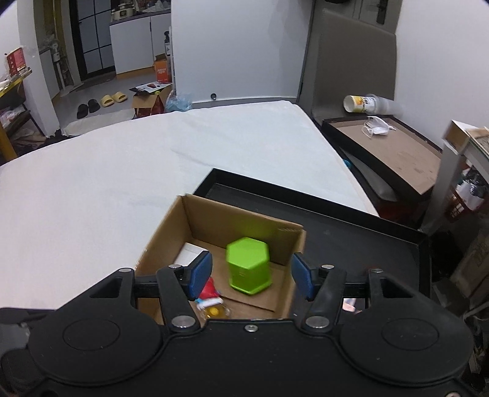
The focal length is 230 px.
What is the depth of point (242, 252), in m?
0.27
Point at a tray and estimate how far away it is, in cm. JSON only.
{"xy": [347, 237], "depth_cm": 35.8}
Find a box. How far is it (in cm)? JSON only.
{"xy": [206, 223], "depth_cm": 29.8}
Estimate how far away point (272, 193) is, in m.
0.40
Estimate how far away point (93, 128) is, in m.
1.39
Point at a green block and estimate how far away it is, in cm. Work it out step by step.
Location: (247, 255)
Opposite edges: (229, 268), (268, 263)
Span in the image = √((268 − 229)² + (268 − 263)²) = 39 px
Real span ≈ 4.7 cm
Depth = focal length × real span / span in the image = 230 × 4.7 / 39 = 27.7 cm
